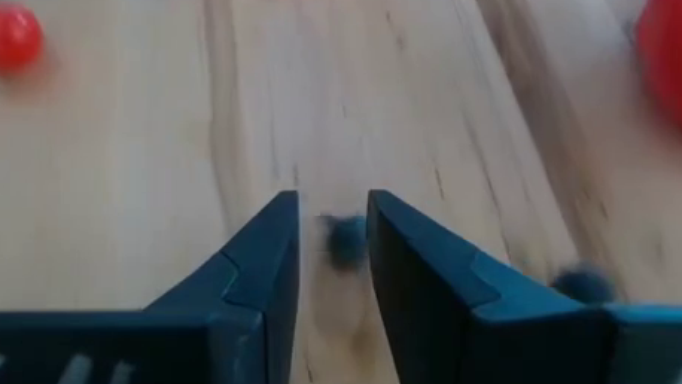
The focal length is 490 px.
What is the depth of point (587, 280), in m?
0.126
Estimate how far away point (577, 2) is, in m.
0.170
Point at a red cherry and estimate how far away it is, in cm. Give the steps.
Pixel: (2, 34)
Edge pixels: (1, 3), (1, 72)
Size in the image = 72 - 3 = 69 px
Physical size ≈ 2.3 cm
Depth = focal length · physical size / size in the image = 490 · 2.3 / 69 = 16.3 cm
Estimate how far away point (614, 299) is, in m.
0.127
